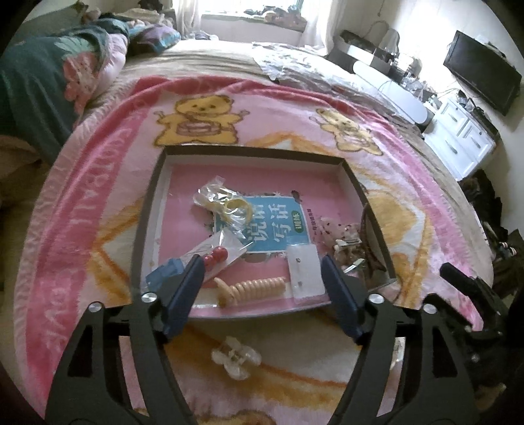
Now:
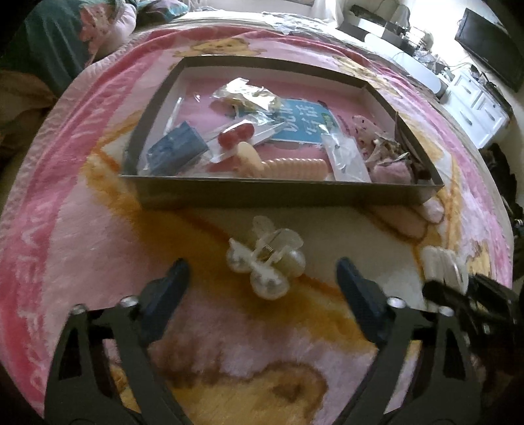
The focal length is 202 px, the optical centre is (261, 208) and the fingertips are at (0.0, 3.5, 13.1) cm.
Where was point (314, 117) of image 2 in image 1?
[283, 219]
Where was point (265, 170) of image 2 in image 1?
[235, 295]
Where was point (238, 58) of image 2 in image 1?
[217, 148]
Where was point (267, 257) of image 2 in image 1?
[236, 360]
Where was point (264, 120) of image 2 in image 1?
[237, 235]
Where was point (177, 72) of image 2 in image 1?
[159, 167]
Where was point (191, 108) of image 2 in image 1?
[174, 211]
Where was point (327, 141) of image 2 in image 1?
[290, 253]
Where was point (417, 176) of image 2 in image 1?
[373, 270]
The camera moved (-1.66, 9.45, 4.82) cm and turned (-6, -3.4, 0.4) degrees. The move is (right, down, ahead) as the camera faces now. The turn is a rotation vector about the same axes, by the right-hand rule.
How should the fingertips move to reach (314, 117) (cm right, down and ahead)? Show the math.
In image 1: (283, 219)
Lens distortion: too large to triangulate
Depth by eye ≈ 21.6 cm
Right of the camera ≈ 6.2 cm
Down from the camera ≈ -10.7 cm
Offset = (right, down, depth) - fingertips = (6.2, -10.7, 21.6) - (0.0, 3.5, 13.1) = (6.2, -14.2, 8.5) cm
If I closed now, would that point be between the fingertips? no
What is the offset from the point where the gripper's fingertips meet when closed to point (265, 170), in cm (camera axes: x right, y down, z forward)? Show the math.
In image 1: (235, 295)
Lens distortion: too large to triangulate
Depth by eye ≈ 14.7 cm
Right of the camera = (x - centre x) × depth / focal length = (265 - 261) × 14.7 / 202 = 0.3 cm
Down from the camera = (y - centre y) × depth / focal length = (170 - 208) × 14.7 / 202 = -2.8 cm
Offset = (right, down, depth) - fingertips = (0.3, -2.8, 14.7) - (0.0, 3.5, 13.1) = (0.3, -6.3, 1.6) cm
If I closed now, would that point be between the fingertips? no
